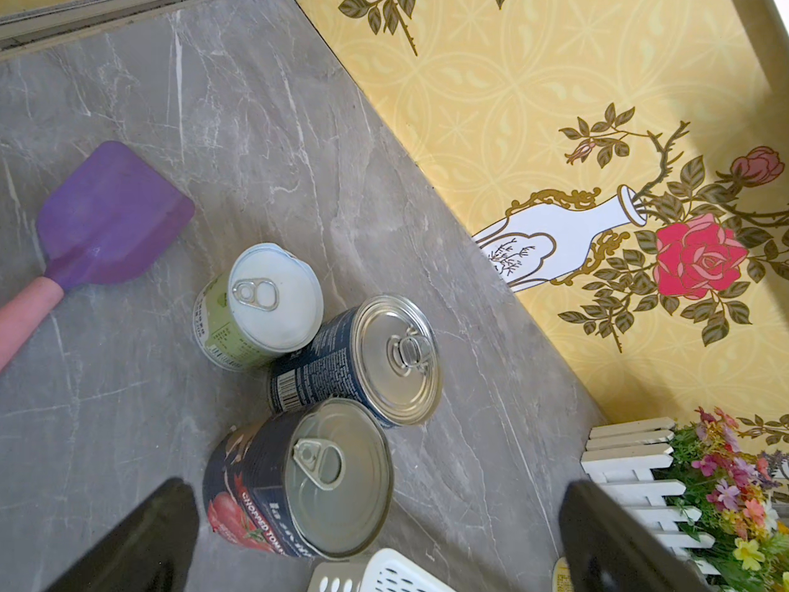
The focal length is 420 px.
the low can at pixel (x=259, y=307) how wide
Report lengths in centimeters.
around 6.8 cm
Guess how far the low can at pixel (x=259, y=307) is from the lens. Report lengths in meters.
around 0.284 m
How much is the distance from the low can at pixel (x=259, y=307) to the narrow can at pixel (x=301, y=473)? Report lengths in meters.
around 0.109 m
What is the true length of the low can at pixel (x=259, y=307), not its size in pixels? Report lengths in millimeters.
around 96 mm
